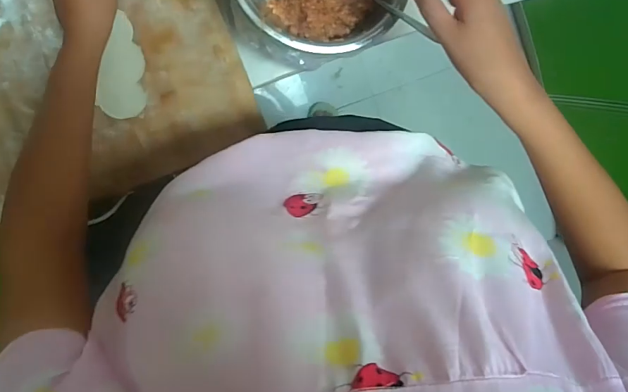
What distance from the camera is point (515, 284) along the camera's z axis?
0.241 m

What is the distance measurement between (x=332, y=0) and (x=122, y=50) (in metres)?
0.247

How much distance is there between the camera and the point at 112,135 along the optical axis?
0.461 metres

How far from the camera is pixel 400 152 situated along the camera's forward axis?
1.162 ft

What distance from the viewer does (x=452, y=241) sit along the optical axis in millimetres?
258

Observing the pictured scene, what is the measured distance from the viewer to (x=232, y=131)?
19.64 inches

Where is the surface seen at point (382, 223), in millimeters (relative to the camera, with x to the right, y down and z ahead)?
(47, 19, 291)

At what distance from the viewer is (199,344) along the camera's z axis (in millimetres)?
206

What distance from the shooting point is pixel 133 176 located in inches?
18.88

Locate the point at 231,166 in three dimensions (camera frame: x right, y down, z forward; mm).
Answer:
(-63, -22, 326)

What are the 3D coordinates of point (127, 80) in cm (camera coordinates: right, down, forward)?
(-21.1, -13.3, 44.8)

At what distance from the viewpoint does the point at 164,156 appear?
0.484m

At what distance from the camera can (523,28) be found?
1.216 metres
